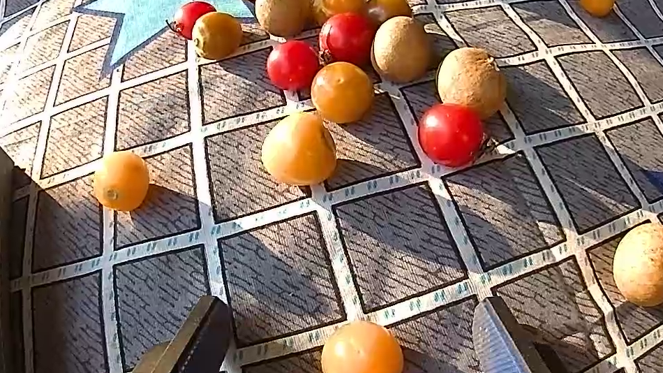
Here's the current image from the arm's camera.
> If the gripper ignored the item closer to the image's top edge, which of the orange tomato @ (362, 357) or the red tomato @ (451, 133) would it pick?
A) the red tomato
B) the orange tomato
B
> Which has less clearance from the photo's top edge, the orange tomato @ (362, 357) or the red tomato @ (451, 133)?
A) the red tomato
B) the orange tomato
A
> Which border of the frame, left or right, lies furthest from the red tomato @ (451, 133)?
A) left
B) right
A
